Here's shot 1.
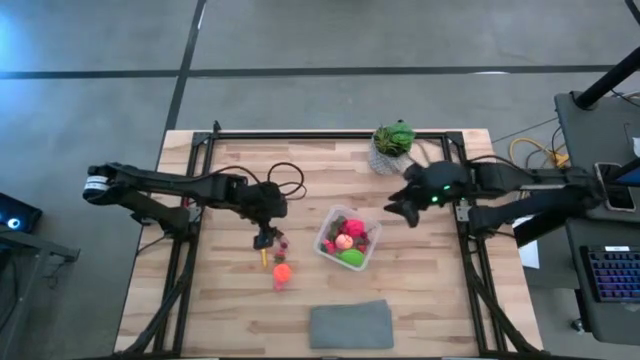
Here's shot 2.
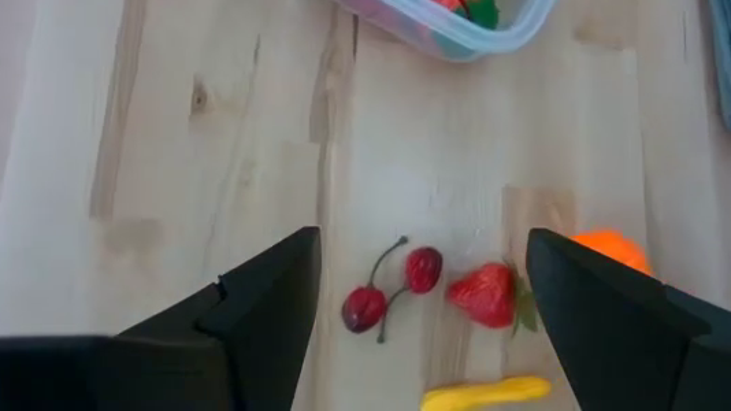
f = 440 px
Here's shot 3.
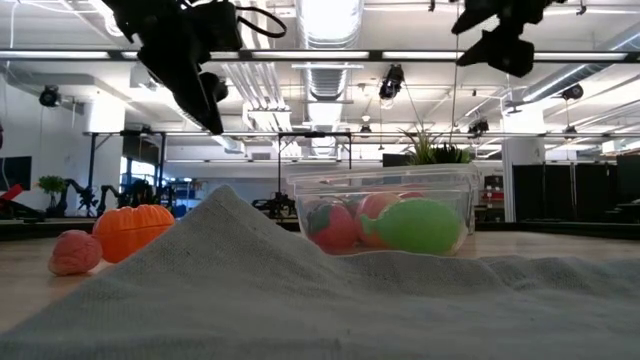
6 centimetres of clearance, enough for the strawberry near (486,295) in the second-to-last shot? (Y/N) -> Y
